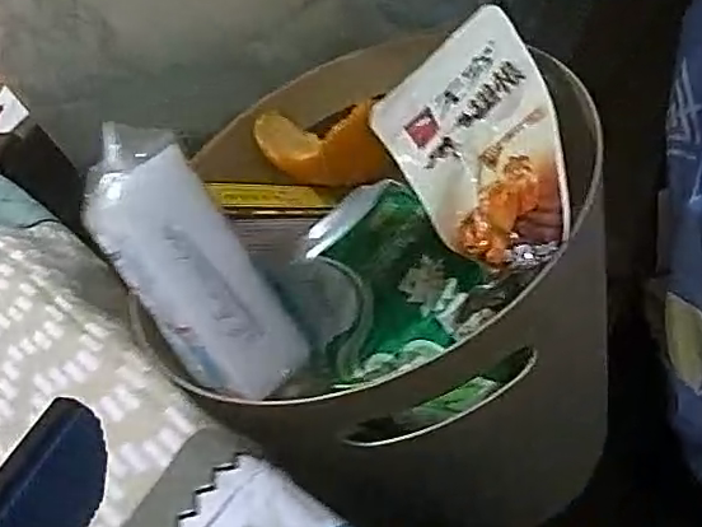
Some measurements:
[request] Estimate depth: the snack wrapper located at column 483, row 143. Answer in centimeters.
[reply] I'd estimate 31.6 cm.
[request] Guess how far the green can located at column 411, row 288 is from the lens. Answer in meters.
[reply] 0.313 m or so.
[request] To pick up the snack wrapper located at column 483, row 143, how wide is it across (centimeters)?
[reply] The snack wrapper located at column 483, row 143: about 6.7 cm.
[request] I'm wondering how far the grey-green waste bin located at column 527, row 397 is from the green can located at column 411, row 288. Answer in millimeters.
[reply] The distance is about 63 mm.
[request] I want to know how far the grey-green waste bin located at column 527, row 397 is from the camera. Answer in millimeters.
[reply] Roughly 296 mm from the viewpoint.
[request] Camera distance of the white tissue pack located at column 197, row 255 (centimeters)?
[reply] 26.0 cm, roughly.
